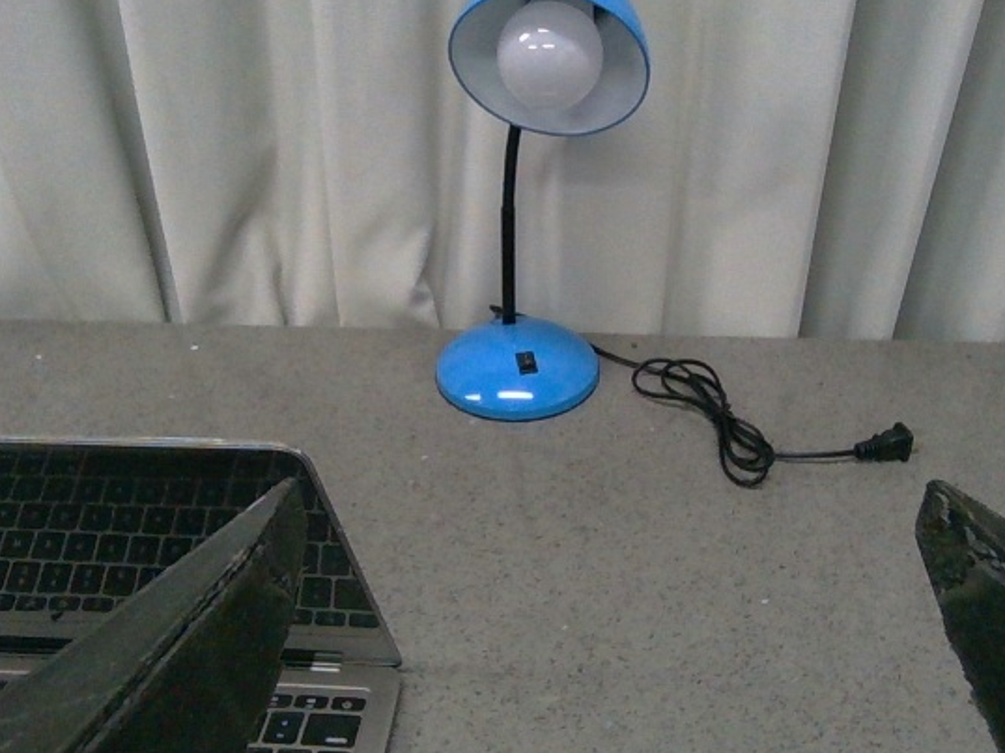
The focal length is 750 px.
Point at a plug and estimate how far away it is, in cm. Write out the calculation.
Position in the image: (884, 445)
Opposite edges: (862, 441), (912, 441)
Span in the image = 912 - 862 = 50 px
True span: about 3.6 cm
Depth = focal length * true span / span in the image = 750 * 3.6 / 50 = 54.0 cm
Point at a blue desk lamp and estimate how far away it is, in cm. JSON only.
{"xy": [548, 43], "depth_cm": 41.3}
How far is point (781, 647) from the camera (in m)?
0.409
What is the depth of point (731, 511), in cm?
50.0
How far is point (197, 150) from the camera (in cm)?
62.8
